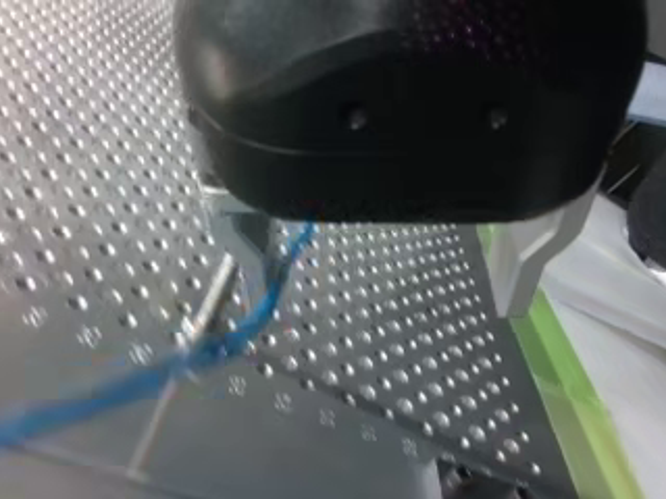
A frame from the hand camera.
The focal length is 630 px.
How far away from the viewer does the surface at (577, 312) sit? The surface at (577, 312) sits 49.0 centimeters from the camera.
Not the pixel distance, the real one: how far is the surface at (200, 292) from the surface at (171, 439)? The vector from the surface at (200, 292) to the surface at (171, 439) has a length of 8.6 centimeters.
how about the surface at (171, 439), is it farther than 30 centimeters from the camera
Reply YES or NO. NO.
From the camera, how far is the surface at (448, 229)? Seen from the camera, the surface at (448, 229) lies at a depth of 49.7 centimeters.
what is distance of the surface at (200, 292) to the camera Measured from the camera, the surface at (200, 292) is 29.2 centimeters away.
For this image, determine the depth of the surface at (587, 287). The surface at (587, 287) lies at roughly 56.2 centimeters from the camera.
